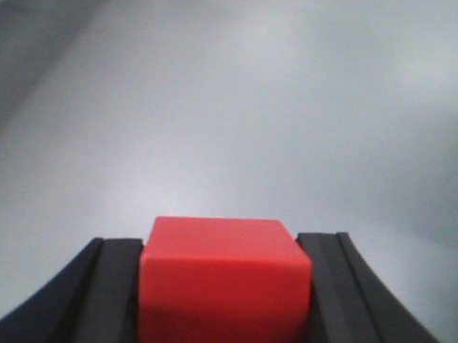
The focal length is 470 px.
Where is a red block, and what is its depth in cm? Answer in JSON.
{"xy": [225, 283], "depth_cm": 9.5}
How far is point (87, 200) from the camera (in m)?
1.221
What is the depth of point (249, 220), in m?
0.124
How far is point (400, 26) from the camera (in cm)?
162.4
